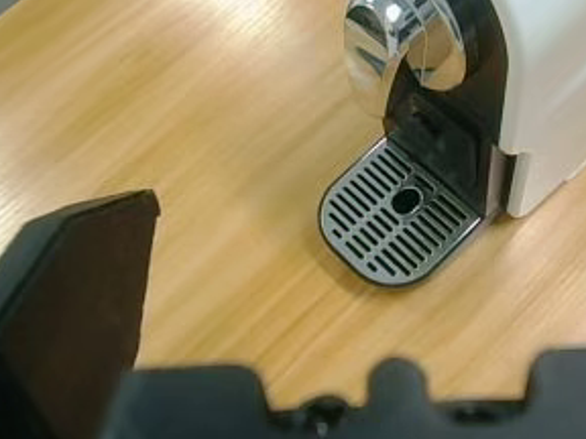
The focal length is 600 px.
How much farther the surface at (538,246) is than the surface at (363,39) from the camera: one hundred seventeen millimetres.
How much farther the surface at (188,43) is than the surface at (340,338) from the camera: one hundred nineteen millimetres.
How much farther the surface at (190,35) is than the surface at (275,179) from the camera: sixty-seven millimetres.
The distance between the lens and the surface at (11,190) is four hundred sixty-four millimetres.
